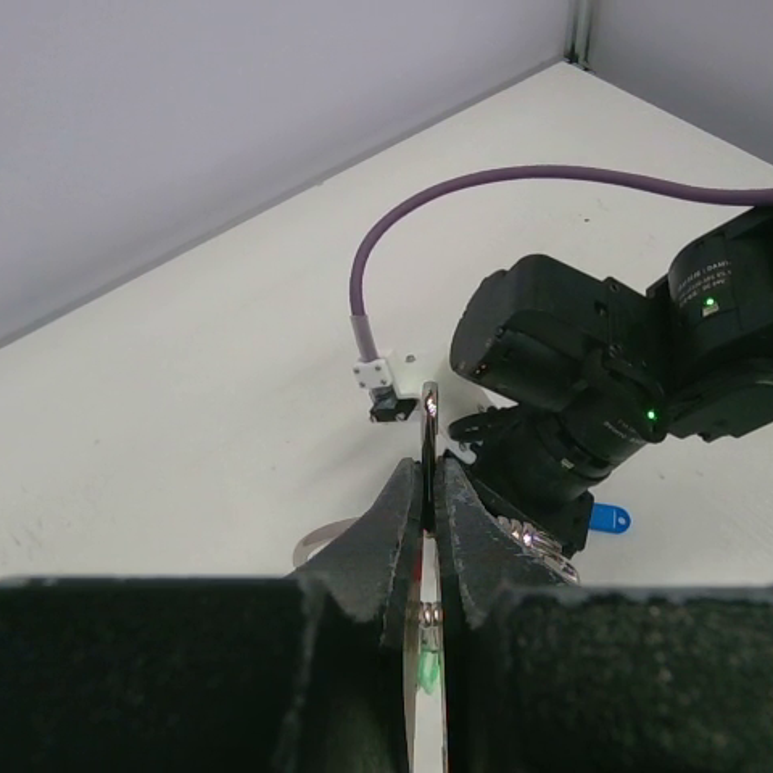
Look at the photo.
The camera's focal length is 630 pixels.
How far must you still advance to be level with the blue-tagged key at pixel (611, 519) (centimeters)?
15.1 cm
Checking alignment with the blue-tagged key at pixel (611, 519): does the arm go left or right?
right
